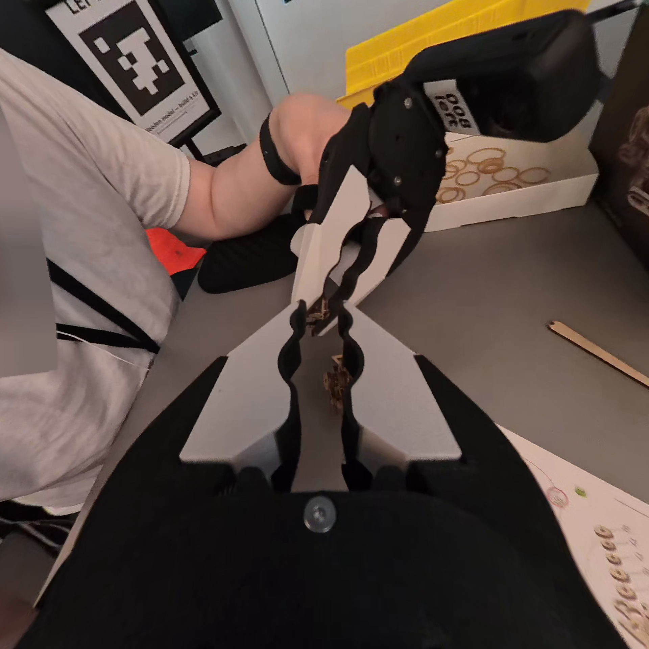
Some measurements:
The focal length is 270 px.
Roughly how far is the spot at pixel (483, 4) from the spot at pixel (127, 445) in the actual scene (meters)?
0.784 m
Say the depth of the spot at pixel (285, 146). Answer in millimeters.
235 mm
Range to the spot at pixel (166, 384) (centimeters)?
33.7 cm
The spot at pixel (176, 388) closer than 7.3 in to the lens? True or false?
false
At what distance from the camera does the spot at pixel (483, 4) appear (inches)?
16.3 in
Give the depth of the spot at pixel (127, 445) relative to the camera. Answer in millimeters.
307 mm
